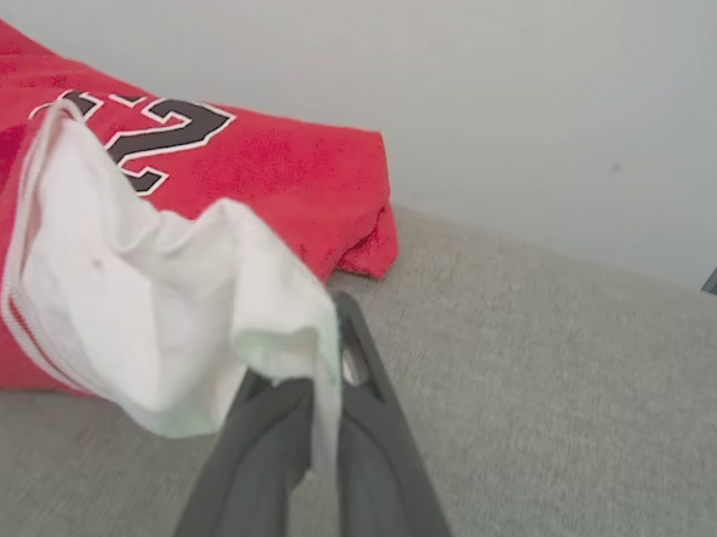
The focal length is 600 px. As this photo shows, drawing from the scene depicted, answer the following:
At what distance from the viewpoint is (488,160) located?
1.589ft

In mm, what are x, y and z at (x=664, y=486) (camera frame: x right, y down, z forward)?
(112, 80, 238)

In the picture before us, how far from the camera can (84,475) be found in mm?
202

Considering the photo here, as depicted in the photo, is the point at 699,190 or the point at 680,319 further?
the point at 699,190

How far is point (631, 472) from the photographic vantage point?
0.239m

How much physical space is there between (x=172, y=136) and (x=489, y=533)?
0.744 ft

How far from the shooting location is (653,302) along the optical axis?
308 millimetres

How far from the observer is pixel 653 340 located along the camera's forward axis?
0.289 meters

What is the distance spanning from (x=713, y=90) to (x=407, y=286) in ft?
0.886

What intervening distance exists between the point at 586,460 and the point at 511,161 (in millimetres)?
289

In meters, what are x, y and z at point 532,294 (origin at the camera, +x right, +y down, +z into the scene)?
(0.083, 0.012, 0.299)

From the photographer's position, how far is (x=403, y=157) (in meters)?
0.503

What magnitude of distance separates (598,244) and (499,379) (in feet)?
0.987

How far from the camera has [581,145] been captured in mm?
454

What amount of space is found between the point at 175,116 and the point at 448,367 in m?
0.190

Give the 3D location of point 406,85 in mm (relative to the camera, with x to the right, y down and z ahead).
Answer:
(37, -141, 455)

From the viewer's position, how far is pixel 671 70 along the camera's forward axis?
39.8 cm

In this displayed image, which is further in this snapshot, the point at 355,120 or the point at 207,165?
the point at 355,120

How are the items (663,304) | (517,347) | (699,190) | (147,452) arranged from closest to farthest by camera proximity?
(147,452) < (517,347) < (663,304) < (699,190)

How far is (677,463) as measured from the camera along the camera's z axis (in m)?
0.245

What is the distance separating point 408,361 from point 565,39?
26.9cm

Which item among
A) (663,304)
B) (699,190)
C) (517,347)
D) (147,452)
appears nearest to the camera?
(147,452)

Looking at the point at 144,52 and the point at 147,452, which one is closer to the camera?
the point at 147,452
